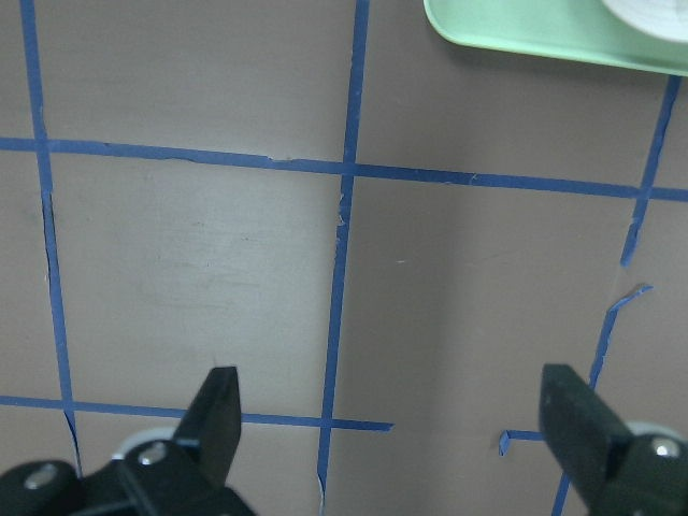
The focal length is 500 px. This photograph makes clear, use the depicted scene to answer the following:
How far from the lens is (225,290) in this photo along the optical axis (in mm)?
424

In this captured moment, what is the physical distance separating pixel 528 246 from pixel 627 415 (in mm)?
197

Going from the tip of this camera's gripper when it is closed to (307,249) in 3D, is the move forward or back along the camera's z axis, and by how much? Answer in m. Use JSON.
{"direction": "forward", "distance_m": 0.256}

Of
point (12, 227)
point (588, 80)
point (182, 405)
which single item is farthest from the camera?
point (182, 405)

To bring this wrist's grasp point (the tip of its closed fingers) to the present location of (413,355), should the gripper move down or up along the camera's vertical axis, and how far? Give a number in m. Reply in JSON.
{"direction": "down", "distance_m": 0.049}

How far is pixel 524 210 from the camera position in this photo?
406mm

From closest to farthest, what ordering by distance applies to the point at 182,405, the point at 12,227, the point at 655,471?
the point at 655,471 < the point at 12,227 < the point at 182,405

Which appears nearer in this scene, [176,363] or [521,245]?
[521,245]

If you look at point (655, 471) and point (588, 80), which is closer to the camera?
point (655, 471)

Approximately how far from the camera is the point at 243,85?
0.377 metres

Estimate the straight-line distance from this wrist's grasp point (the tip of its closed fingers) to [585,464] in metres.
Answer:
0.061

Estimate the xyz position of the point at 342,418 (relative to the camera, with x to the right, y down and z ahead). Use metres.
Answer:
(-0.010, 0.150, 0.465)

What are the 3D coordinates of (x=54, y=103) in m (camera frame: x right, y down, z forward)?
(-0.227, -0.116, 0.380)

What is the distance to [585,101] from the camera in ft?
1.249

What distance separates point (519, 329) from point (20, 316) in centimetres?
43.3

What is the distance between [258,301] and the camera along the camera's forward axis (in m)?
0.427

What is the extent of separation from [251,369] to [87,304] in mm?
149

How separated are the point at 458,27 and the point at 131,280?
326mm

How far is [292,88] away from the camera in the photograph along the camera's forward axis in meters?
0.378

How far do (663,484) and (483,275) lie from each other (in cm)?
34.1

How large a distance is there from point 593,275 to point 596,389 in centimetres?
11.2

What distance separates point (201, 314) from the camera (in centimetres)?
43.0

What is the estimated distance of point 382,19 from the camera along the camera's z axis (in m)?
0.363

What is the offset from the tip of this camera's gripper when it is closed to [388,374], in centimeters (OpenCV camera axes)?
(2.1, 6.8, 29.2)

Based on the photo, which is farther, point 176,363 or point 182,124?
point 176,363

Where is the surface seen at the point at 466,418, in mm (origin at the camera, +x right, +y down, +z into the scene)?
(105, 151, 466)

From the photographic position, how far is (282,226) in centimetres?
40.9
